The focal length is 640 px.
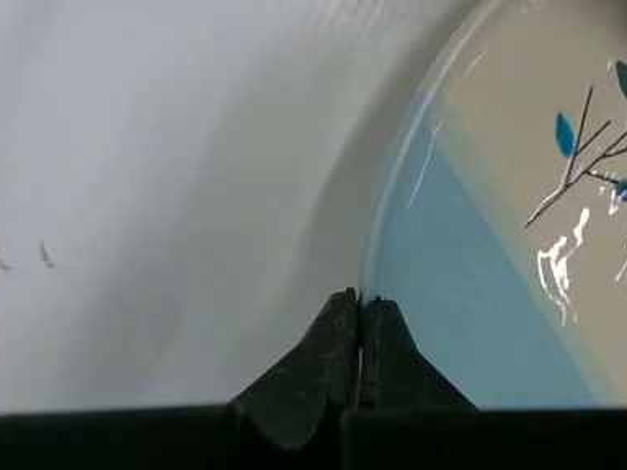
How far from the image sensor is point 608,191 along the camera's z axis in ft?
0.61

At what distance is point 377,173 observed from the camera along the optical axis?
21.5 cm

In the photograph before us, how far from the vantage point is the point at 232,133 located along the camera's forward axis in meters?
0.21

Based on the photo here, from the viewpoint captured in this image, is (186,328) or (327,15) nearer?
(327,15)

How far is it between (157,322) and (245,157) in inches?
2.57

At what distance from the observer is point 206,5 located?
0.659 ft

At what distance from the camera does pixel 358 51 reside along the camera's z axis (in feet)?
0.67

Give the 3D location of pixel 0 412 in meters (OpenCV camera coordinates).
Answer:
(-0.107, 0.062, 0.237)

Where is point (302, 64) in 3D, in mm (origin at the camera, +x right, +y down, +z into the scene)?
(-3, -54, 206)

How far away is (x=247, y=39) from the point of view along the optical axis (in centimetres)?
20.4

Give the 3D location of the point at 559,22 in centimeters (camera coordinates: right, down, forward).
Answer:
(6.9, -6.0, 17.2)

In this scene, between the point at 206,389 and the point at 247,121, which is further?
the point at 206,389

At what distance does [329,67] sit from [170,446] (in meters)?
0.18

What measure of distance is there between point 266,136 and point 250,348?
0.07 meters

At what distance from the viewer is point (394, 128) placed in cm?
21.1

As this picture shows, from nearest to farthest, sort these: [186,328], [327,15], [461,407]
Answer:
[461,407] → [327,15] → [186,328]

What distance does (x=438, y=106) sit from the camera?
0.17m

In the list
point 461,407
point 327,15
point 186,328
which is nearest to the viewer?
point 461,407

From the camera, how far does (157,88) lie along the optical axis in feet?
0.68

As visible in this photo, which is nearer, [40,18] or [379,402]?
[379,402]

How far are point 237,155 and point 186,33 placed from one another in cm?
4.0

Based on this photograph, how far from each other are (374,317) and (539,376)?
9.6 centimetres

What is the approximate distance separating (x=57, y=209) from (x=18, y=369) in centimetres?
5.9
